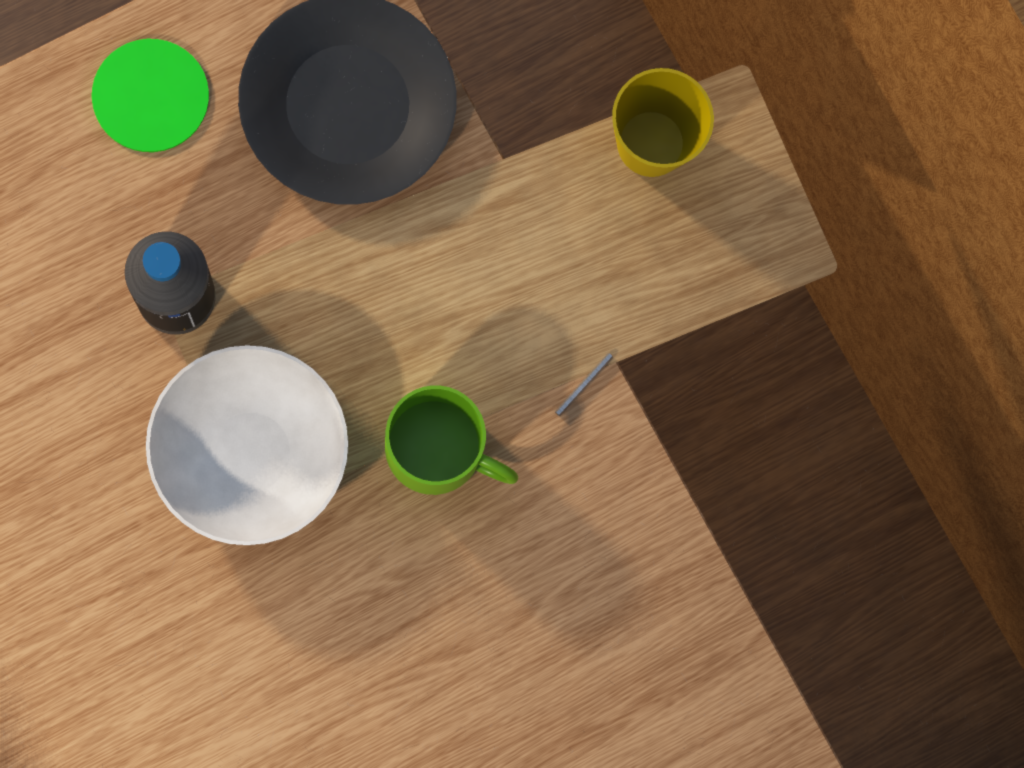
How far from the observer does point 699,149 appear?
202.4cm

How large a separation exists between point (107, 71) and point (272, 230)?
0.670ft

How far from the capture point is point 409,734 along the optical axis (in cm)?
201.8

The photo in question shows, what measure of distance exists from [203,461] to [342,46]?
1.285ft

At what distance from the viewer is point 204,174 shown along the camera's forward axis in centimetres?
208.3

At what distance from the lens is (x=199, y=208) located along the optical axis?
2.078m

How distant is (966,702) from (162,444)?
113.4 cm

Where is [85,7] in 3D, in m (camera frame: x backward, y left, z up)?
(-2.790, 0.505, 0.446)

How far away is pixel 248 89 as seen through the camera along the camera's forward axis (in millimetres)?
2077

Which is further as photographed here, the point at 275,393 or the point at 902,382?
the point at 902,382

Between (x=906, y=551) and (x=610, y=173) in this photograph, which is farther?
(x=906, y=551)

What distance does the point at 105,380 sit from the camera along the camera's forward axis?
6.723 ft

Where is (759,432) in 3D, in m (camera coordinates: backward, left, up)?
(-2.759, -0.290, -0.057)

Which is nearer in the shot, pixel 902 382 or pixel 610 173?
pixel 610 173

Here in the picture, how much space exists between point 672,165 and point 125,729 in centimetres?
67.0

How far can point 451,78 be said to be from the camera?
2086 mm

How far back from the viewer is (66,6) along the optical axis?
9.148 ft
